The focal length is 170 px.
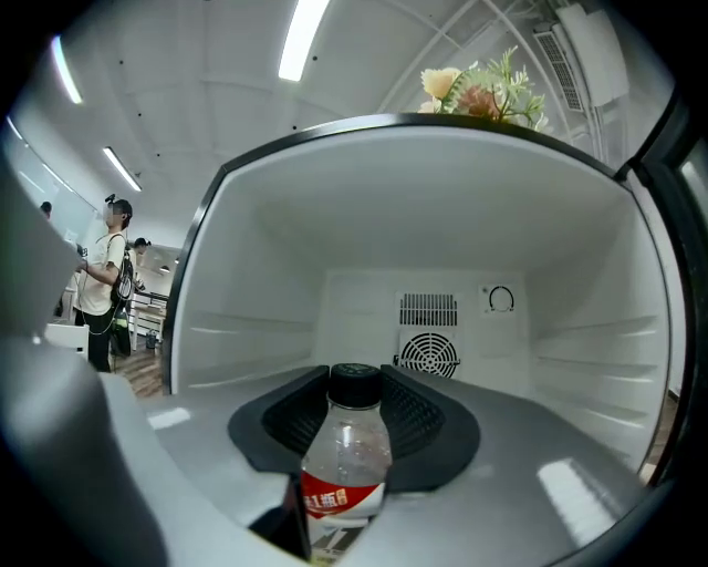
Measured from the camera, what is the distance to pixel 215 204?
0.10 meters

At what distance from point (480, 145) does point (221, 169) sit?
19.9 cm

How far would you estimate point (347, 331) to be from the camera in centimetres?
25.9

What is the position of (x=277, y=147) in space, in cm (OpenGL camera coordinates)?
(-5.5, 9.6, -9.4)

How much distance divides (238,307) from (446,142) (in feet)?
0.61

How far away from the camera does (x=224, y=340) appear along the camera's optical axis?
4.26 inches

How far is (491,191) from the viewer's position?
0.309 feet

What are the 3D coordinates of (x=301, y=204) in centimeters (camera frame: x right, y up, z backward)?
(-4.6, 6.7, -13.3)

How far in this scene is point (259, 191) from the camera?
0.373 feet

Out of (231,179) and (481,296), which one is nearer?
(231,179)

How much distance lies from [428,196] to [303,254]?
161 mm

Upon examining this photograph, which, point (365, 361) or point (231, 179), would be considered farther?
point (365, 361)

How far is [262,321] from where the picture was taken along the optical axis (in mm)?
152

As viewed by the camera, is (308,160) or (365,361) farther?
(365,361)

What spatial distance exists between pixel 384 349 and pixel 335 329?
8.3 cm

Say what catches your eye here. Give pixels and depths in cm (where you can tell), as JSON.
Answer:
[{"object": "dial", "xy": [500, 298], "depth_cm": 21.2}, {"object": "fridge", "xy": [476, 222], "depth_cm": 13.3}, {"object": "drink", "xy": [349, 465]}, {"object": "round fan grille", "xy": [428, 352], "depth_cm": 22.2}]

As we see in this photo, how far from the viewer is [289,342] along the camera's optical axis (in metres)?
0.20

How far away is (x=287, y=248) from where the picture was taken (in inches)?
7.10
